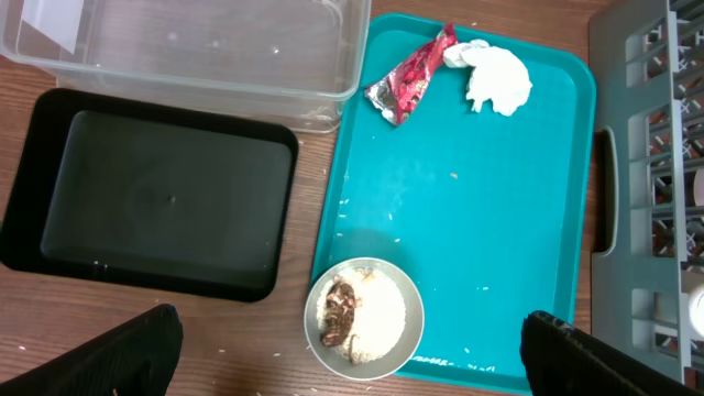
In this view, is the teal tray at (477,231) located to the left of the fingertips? Nope
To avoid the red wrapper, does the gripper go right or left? Left
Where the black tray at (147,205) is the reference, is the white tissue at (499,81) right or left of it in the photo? Right
